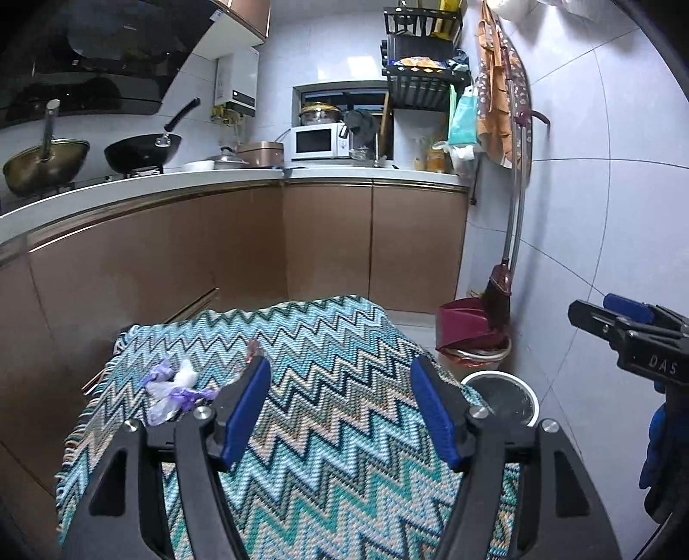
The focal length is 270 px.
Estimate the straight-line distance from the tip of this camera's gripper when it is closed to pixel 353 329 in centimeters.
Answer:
40.2

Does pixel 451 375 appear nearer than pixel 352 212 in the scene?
Yes

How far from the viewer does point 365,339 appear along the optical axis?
0.491 metres

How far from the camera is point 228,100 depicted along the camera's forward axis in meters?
1.212

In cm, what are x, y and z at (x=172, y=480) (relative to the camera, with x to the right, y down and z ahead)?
(-19.6, 22.1, 19.9)

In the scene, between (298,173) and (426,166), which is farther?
(426,166)

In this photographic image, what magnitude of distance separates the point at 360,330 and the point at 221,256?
588mm

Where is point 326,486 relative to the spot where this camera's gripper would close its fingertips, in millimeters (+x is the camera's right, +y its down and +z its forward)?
(-16, 177, 98)

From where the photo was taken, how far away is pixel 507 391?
635mm

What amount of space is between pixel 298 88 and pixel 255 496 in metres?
2.159

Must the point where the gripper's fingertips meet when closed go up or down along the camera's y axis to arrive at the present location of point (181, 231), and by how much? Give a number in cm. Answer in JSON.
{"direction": "up", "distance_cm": 19.8}

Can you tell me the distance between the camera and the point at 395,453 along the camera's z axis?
0.268 metres

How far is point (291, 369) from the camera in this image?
41.2cm

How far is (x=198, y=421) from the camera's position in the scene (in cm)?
6.8

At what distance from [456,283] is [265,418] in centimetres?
119.6

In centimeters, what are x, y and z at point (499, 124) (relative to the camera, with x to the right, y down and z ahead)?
(59.0, -61.8, 71.3)

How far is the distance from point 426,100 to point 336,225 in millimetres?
969

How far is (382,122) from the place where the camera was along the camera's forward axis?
1428 millimetres

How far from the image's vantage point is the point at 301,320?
556 millimetres

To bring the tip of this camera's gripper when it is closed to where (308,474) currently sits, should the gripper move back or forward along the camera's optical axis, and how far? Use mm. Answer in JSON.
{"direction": "forward", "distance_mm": 111}

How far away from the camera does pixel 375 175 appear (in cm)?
113.9

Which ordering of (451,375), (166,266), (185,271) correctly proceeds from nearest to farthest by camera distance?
(451,375) → (166,266) → (185,271)

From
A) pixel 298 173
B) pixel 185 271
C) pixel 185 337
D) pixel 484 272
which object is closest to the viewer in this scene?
pixel 185 337

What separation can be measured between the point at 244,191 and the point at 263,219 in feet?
0.655

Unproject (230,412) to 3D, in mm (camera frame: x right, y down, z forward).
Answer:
(-36, 40, 75)

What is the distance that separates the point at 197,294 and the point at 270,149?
114.9 centimetres

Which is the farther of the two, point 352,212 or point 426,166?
point 426,166
